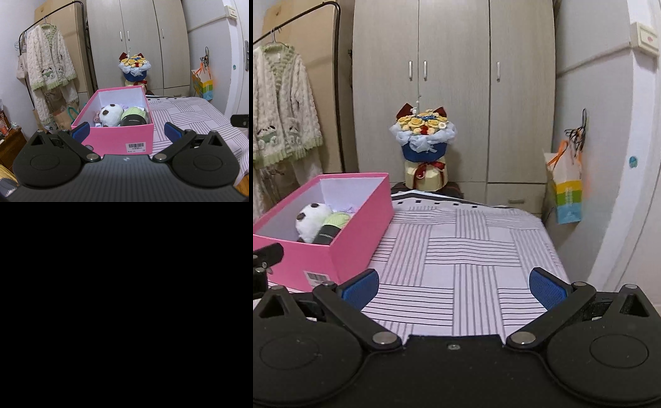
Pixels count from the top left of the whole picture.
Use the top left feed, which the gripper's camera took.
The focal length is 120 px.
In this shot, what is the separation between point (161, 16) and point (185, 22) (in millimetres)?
289

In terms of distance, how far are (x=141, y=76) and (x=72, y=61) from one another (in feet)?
2.753

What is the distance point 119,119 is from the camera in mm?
361

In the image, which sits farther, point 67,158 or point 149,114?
point 149,114

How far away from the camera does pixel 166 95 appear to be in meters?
1.272

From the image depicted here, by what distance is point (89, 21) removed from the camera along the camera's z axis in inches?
38.11

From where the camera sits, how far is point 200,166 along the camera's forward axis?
0.043 meters

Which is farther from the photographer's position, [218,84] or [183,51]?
[183,51]

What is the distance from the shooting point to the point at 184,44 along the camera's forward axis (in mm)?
1067

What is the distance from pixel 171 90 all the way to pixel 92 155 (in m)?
1.306

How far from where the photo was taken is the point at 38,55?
73.7 centimetres

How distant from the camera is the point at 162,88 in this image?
124.0 centimetres

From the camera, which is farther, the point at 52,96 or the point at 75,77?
the point at 52,96

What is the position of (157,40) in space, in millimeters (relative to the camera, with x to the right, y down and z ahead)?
(324, -566, 1057)

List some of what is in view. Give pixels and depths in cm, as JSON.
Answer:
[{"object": "black label", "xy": [133, 116], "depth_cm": 32.1}, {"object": "pink box", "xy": [118, 137], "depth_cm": 26.2}, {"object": "fluffy robe", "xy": [46, 67], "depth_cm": 83.4}, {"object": "white panda plush", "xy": [111, 115], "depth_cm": 35.3}, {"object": "striped bed", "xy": [186, 115], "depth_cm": 43.7}]

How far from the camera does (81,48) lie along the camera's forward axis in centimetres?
118.1

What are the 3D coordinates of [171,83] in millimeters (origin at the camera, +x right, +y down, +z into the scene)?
(506, -141, 1218)

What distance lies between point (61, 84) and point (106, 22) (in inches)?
30.10
